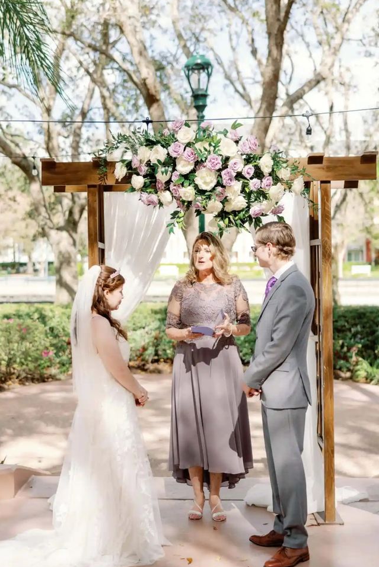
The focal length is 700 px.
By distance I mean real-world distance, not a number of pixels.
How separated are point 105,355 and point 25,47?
332 cm

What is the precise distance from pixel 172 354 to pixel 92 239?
7.34 meters

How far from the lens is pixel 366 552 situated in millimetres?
4331

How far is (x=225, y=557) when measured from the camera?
4.26m

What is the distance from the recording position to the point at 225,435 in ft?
15.9

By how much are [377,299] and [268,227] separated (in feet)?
79.3

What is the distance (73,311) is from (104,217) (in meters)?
1.38

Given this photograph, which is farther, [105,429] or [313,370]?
[313,370]

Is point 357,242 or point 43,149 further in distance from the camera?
point 357,242

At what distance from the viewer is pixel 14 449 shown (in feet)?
24.6

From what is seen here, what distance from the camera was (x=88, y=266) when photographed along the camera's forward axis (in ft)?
17.1

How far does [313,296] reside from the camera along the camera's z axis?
3.97 metres

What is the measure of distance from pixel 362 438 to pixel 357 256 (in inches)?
2613

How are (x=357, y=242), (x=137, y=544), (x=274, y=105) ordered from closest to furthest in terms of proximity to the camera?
(x=137, y=544), (x=274, y=105), (x=357, y=242)

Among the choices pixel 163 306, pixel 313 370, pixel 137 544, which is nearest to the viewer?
pixel 137 544

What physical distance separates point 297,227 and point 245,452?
65.6 inches

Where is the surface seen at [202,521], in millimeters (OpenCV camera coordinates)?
(91, 1659, 4919)

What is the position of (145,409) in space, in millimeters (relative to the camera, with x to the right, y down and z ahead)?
(-604, 1714, 9522)

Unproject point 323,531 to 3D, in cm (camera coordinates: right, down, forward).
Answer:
(89, 166, 471)

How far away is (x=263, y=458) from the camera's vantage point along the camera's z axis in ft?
23.4

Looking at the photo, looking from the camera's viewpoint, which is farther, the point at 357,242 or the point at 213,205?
the point at 357,242

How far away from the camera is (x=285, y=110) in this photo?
12.1 m

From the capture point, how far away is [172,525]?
15.8ft
